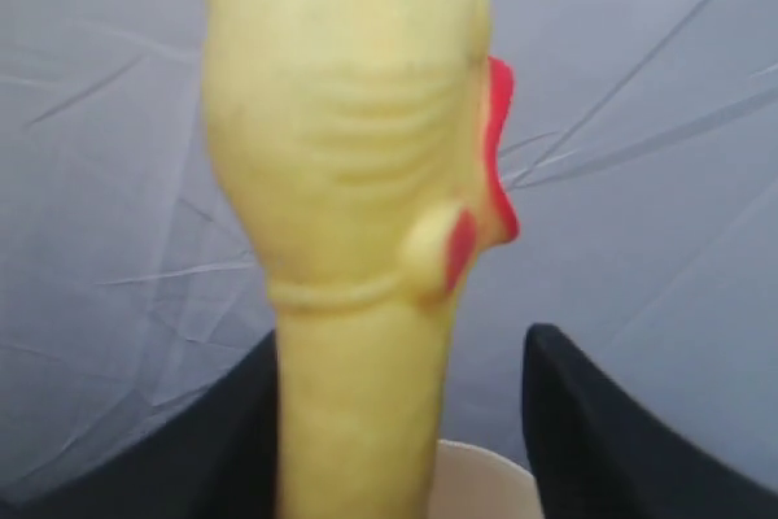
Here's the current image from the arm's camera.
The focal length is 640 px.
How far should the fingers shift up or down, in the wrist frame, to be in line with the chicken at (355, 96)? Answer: The TCP, moving up or down in the tool frame to center on the chicken at (355, 96), needs to go 6cm up.
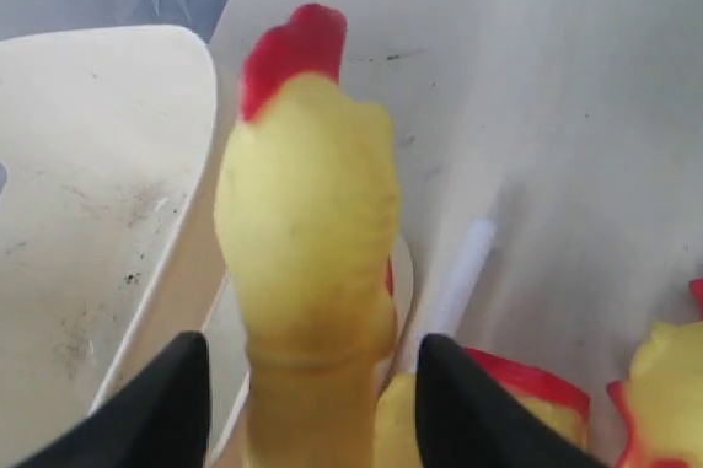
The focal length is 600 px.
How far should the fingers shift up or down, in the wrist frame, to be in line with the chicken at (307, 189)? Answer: The TCP, moving up or down in the tool frame to center on the chicken at (307, 189), needs to go 4cm up.
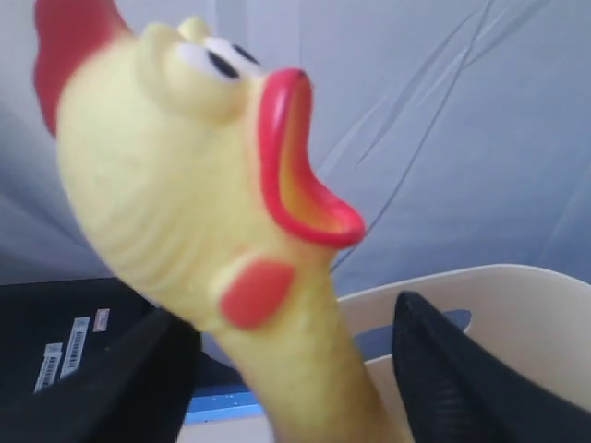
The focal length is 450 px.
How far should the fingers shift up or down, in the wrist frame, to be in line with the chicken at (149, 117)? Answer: The TCP, moving up or down in the tool frame to center on the chicken at (149, 117), needs to go 6cm up.
